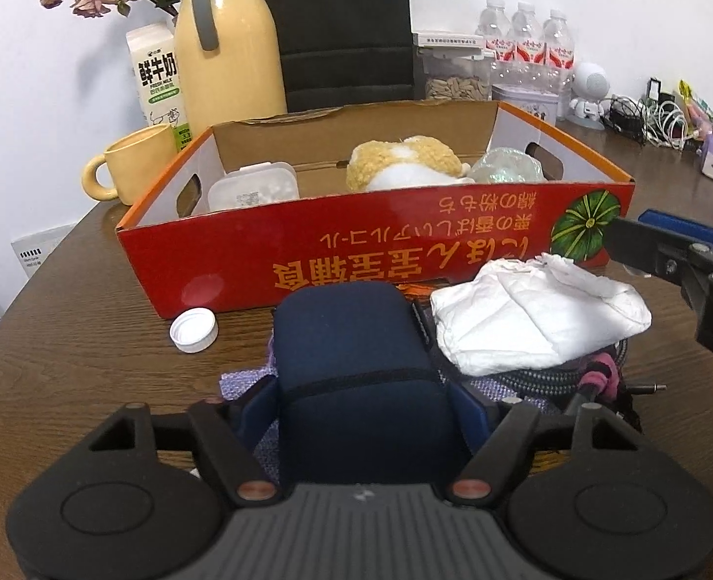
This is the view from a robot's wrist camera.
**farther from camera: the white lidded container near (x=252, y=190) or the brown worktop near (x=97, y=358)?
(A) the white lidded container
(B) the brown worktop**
(A)

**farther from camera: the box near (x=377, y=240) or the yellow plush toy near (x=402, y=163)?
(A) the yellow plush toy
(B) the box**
(A)

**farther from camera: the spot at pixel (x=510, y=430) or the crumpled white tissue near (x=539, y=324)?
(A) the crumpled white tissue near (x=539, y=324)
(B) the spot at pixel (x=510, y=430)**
(A)

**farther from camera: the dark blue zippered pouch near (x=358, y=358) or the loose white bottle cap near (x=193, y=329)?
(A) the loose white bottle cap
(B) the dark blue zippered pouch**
(A)

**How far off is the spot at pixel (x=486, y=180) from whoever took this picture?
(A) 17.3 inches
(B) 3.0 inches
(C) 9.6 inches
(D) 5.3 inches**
(C)

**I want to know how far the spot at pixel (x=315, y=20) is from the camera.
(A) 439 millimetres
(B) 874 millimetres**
(A)

